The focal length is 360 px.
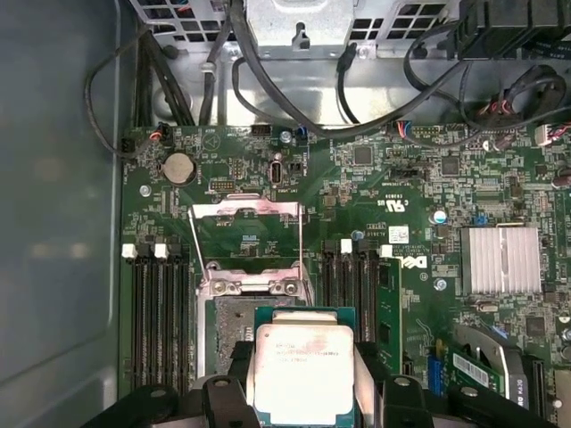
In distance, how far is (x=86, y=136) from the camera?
202 millimetres

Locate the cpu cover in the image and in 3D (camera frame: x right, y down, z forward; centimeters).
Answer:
(247,204), at (-2.4, -0.9, 23.5)

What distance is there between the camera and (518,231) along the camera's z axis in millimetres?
225

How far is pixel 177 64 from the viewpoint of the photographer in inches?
10.27

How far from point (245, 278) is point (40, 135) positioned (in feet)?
0.439

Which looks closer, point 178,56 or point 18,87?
point 18,87

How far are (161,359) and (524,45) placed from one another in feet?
0.908

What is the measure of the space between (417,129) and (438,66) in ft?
0.191

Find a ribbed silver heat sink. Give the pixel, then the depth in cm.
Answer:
[500, 259], 22.0 cm

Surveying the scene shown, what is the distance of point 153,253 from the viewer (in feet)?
0.740

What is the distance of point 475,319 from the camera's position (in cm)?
22.9

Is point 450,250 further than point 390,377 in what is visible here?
Yes

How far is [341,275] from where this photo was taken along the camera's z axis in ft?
0.749

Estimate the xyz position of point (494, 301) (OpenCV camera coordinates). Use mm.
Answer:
(138, 55, 229)

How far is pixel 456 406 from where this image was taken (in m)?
0.103

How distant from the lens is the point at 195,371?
0.229m

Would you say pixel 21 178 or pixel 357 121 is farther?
pixel 357 121

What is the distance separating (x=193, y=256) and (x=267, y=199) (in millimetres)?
62

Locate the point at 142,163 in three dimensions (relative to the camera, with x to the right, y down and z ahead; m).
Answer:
(-0.096, -0.037, 0.239)
